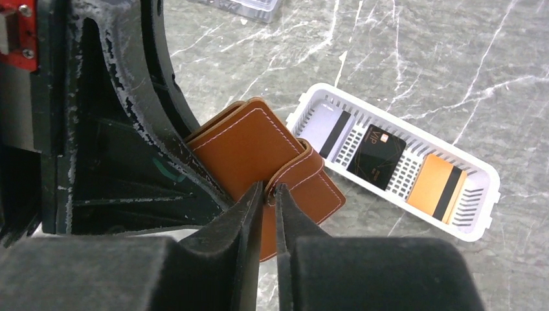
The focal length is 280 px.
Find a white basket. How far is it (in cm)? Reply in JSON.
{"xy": [467, 225], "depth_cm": 35.1}
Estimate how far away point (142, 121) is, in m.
0.090
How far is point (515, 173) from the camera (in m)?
0.397
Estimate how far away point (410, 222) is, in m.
0.376
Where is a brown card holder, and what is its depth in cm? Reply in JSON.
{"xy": [248, 150], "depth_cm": 12.8}
